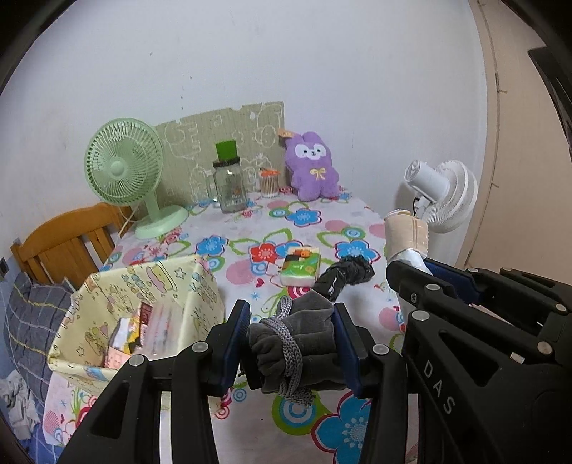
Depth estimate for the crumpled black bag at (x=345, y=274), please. 11.2 inches
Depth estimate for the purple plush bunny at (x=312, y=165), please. 21.7 inches
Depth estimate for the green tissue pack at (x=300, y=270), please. 12.3 inches
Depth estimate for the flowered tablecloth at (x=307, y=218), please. 19.4 inches
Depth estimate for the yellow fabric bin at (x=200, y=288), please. 8.1 inches
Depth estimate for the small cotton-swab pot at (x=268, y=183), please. 23.5 inches
